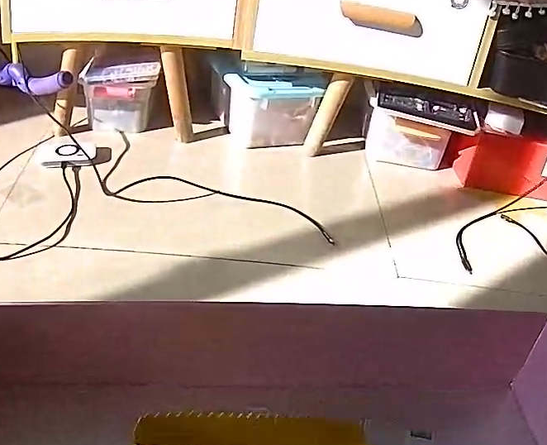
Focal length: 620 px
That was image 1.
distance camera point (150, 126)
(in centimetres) 109.8
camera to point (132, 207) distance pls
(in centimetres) 90.8
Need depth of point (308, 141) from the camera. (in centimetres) 109.1
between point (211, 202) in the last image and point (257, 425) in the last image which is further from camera point (211, 202) in the last image
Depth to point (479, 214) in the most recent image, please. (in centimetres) 102.9
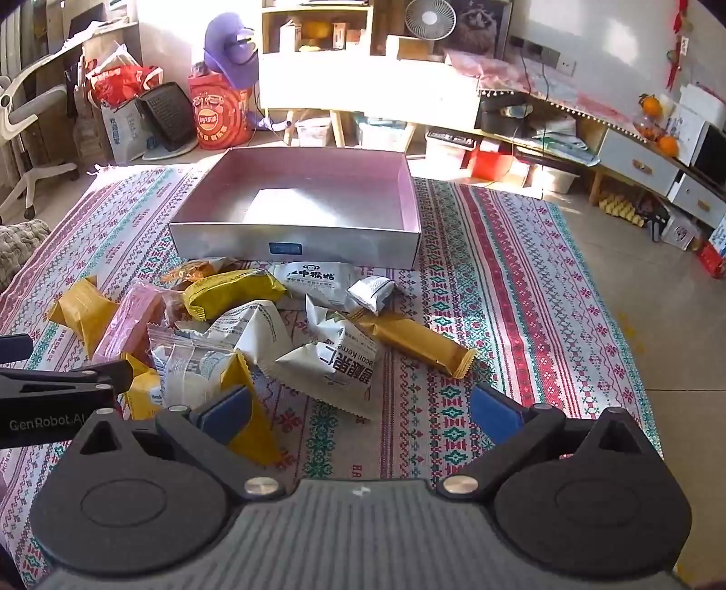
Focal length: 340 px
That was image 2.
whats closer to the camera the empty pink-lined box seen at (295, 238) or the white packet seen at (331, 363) white packet
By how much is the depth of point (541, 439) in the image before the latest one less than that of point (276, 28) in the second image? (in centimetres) 62.1
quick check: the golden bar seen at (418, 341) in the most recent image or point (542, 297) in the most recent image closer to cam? golden bar seen at (418, 341) in the most recent image
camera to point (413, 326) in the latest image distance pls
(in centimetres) 26.8
